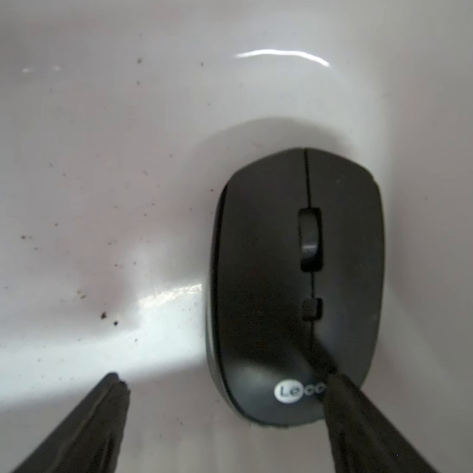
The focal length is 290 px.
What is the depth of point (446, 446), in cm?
8.9
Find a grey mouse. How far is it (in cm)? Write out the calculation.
Pixel: (284, 341)
Edges: (282, 426), (308, 148)
Apparent size = sqrt((308 - 282)**2 + (426 - 148)**2) = 279 px
True size ~ 8.0 cm
Distance = focal length * true size / apparent size = 290 * 8.0 / 279 = 8.3 cm
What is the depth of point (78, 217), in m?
0.091
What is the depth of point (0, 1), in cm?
6.9
